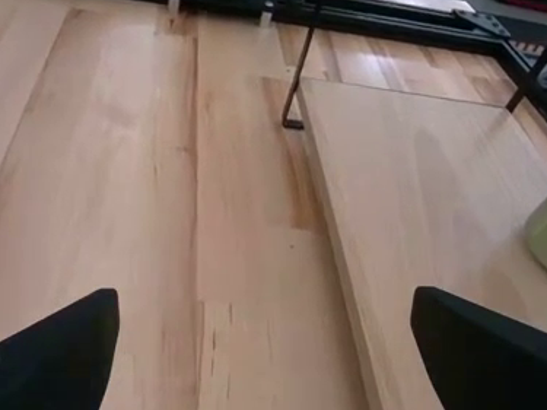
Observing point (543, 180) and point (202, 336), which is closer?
point (202, 336)

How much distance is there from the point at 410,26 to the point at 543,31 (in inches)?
128.19

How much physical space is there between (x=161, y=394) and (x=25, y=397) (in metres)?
0.186

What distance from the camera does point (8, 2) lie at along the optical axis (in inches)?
18.54

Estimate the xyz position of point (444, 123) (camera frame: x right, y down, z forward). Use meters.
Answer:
(0.139, -0.067, 0.406)

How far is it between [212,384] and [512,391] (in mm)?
194

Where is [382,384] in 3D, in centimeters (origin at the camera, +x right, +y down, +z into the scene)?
(5.0, 8.4, 22.2)

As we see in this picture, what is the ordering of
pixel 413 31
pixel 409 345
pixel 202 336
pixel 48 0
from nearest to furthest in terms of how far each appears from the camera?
1. pixel 409 345
2. pixel 202 336
3. pixel 48 0
4. pixel 413 31

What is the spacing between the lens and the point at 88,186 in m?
0.321

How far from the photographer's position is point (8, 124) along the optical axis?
1.129ft

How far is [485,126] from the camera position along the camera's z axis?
0.419 meters

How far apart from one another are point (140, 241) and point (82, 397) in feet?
0.735

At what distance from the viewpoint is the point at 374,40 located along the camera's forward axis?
610 mm

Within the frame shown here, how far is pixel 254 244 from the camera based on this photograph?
322 millimetres

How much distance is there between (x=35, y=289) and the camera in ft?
0.838

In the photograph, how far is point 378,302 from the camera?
255 millimetres

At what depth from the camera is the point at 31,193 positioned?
304 mm

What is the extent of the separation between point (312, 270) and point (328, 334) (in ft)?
0.158

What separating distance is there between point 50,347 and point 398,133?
341mm

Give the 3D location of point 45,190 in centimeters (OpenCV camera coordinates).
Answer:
(-15.5, -1.0, 30.8)

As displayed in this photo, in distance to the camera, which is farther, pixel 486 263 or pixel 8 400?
pixel 486 263

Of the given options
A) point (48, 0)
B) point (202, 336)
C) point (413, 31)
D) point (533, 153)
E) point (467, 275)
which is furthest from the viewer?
point (413, 31)

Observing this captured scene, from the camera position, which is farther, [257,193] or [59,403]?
[257,193]
